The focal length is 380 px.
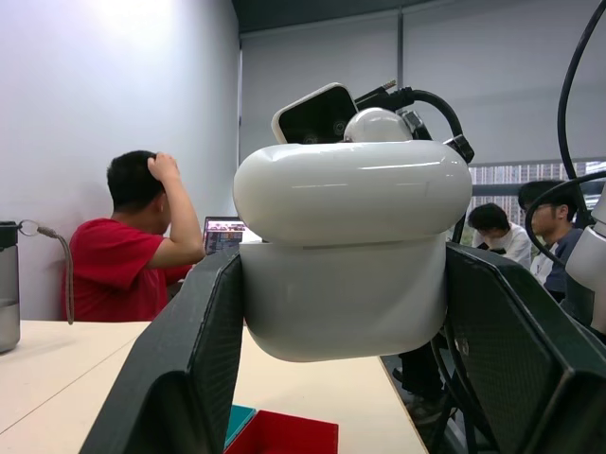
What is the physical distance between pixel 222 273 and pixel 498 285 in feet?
0.185

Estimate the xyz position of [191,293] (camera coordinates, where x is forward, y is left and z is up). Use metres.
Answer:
(0.075, 0.022, -0.013)

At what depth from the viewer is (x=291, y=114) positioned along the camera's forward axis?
0.222m

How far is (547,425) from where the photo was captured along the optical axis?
6.1 centimetres

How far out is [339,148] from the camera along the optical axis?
0.086 meters

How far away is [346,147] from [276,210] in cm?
2.2

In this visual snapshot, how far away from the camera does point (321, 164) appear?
83 millimetres

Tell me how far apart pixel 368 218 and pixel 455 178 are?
22 mm

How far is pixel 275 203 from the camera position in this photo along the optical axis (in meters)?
0.081

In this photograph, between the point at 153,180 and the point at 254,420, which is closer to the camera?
the point at 254,420

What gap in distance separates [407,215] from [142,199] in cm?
112.6

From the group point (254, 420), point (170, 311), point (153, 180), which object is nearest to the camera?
point (170, 311)

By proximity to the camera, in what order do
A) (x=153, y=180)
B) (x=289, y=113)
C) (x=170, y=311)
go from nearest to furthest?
(x=170, y=311)
(x=289, y=113)
(x=153, y=180)

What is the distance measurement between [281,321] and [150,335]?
0.113 ft

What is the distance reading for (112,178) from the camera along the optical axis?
3.559 ft

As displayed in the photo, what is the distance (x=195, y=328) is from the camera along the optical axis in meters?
0.064

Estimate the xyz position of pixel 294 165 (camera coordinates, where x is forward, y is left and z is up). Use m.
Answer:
(0.083, 0.002, 0.014)

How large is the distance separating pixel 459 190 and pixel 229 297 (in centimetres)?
5.7

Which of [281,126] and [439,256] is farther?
[281,126]

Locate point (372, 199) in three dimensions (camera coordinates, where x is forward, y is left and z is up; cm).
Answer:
(8.1, -1.6, 0.7)

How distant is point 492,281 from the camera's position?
0.073 metres

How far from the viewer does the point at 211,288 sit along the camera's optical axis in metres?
0.077
